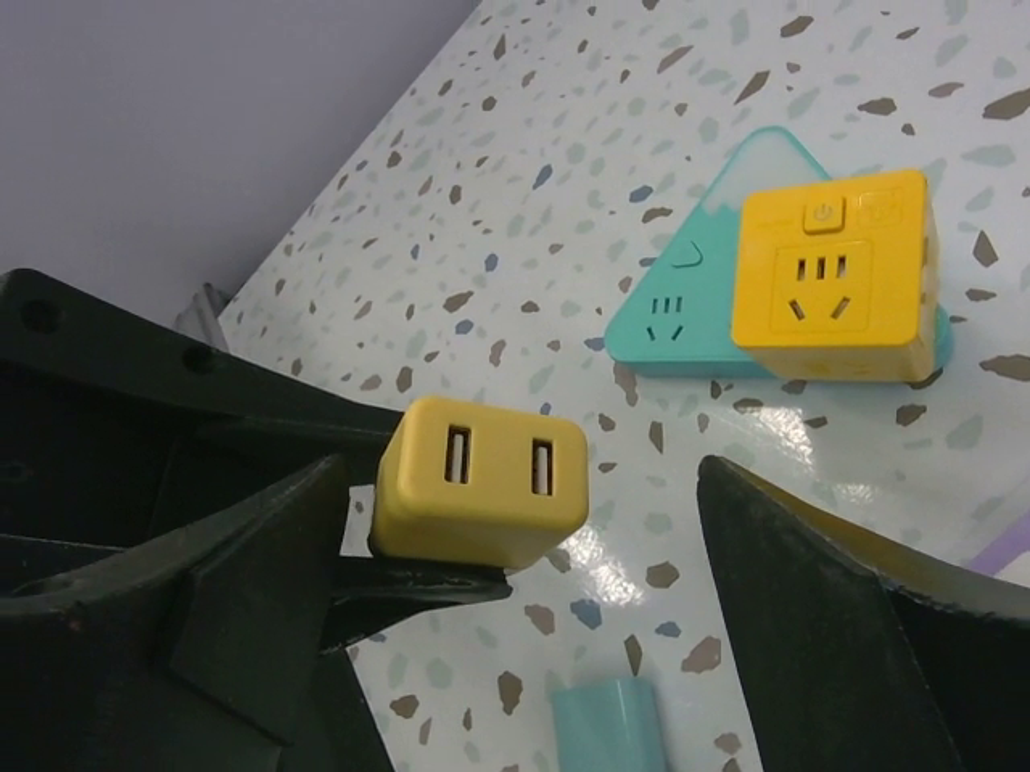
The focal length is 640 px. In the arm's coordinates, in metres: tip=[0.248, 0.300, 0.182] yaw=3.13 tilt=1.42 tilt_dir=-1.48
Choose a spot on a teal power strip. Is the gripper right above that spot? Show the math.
Teal power strip: pixel (670, 328)
Going straight down, the gripper lands at: (521, 471)
Error right in the picture ≈ -0.003 m
Error up in the picture ≈ 0.121 m
Picture right, in the arm's axes = (cos(yaw), sin(yaw)) = (cos(3.13), sin(3.13)) = (-1.000, 0.012)
Picture up, in the arm's axes = (-sin(yaw), cos(yaw)) = (-0.012, -1.000)
Move = error right * picture right + error up * picture up = -0.003 * (-1.000, 0.012) + 0.121 * (-0.012, -1.000) = (0.002, -0.121) m
New position = tip + move = (0.248, 0.300) + (0.002, -0.121) = (0.250, 0.179) m
Distance to move = sqrt(0.002^2 + (-0.121)^2) = 0.121 m
Lined up (within 0.02 m)? 0.121 >= 0.02, so no
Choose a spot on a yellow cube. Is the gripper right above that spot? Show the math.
Yellow cube: pixel (834, 298)
Going straight down, the gripper lands at: (521, 471)
Error right in the picture ≈ 0.071 m
Error up in the picture ≈ 0.072 m
Picture right, in the arm's axes = (cos(yaw), sin(yaw)) = (cos(3.13), sin(3.13)) = (-1.000, 0.012)
Picture up, in the arm's axes = (-sin(yaw), cos(yaw)) = (-0.012, -1.000)
Move = error right * picture right + error up * picture up = 0.071 * (-1.000, 0.012) + 0.072 * (-0.012, -1.000) = (-0.072, -0.071) m
New position = tip + move = (0.248, 0.300) + (-0.072, -0.071) = (0.176, 0.229) m
Distance to move = sqrt((-0.072)^2 + (-0.071)^2) = 0.101 m
Lined up (within 0.02 m)? 0.101 >= 0.02, so no
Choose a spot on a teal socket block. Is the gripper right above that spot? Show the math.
Teal socket block: pixel (605, 722)
Going straight down, the gripper lands at: (521, 471)
Error right in the picture ≈ -0.054 m, after correcting for the viewing angle (in raw pixels, the point is right of the landing spot)
Error up in the picture ≈ -0.048 m
Picture right, in the arm's axes = (cos(yaw), sin(yaw)) = (cos(3.13), sin(3.13)) = (-1.000, 0.012)
Picture up, in the arm's axes = (-sin(yaw), cos(yaw)) = (-0.012, -1.000)
Move = error right * picture right + error up * picture up = -0.054 * (-1.000, 0.012) + (-0.048) * (-0.012, -1.000) = (0.055, 0.047) m
New position = tip + move = (0.248, 0.300) + (0.055, 0.047) = (0.303, 0.347) m
Distance to move = sqrt(0.055^2 + 0.047^2) = 0.072 m
Lined up (within 0.02 m)? 0.072 >= 0.02, so no
